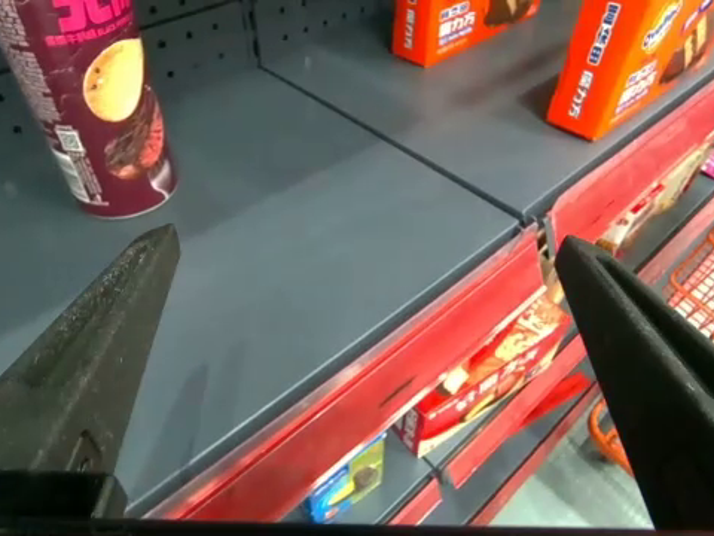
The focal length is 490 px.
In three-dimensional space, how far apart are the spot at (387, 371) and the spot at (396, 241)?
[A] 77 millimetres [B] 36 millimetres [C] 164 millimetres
A
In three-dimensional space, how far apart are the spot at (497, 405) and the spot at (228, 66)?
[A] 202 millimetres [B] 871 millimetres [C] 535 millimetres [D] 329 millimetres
C
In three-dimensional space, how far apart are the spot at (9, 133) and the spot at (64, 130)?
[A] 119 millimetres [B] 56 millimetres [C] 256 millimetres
A
